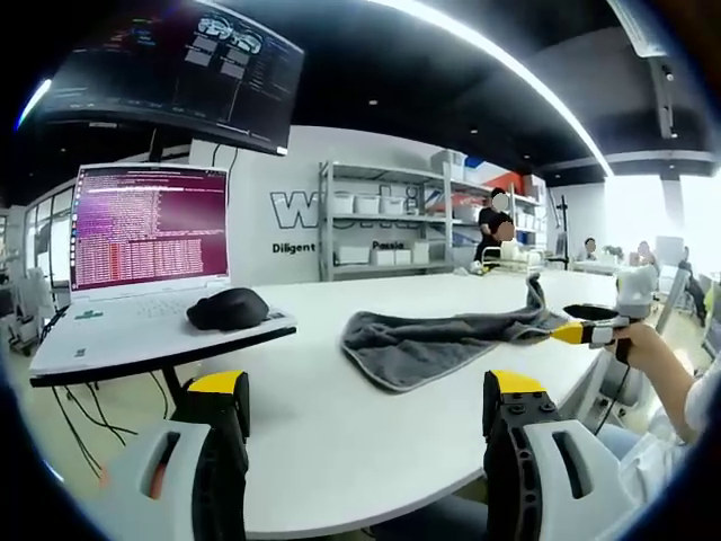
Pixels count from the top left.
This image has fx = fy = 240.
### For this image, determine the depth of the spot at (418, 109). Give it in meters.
The depth is 2.69 m.

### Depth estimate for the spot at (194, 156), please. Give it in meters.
Depth: 2.06 m.

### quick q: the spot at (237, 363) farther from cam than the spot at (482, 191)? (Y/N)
N

